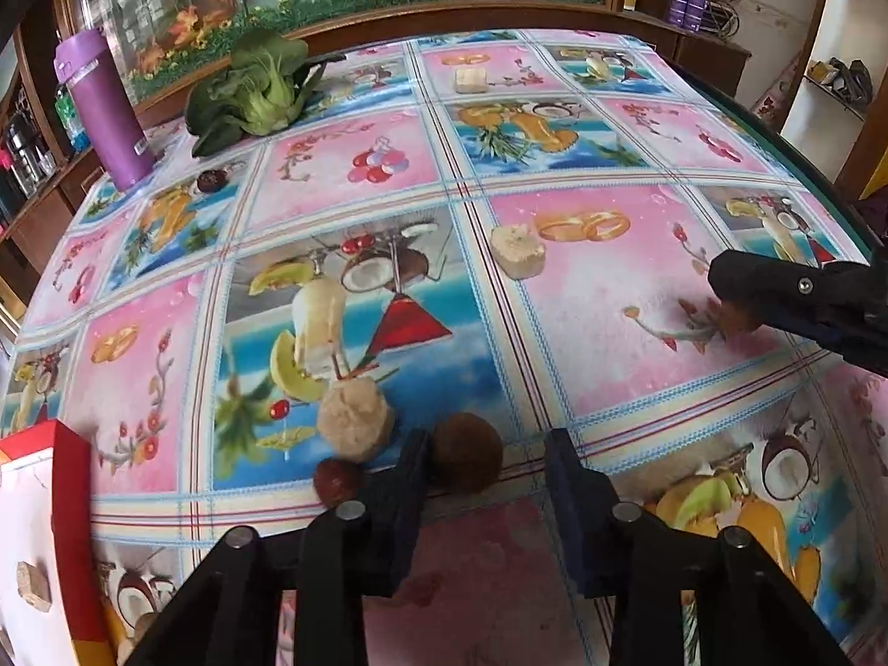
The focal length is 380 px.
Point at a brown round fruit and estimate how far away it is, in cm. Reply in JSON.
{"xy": [467, 449], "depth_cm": 10.9}
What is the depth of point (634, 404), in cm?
13.6
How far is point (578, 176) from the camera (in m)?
0.21
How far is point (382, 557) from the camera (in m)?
0.07
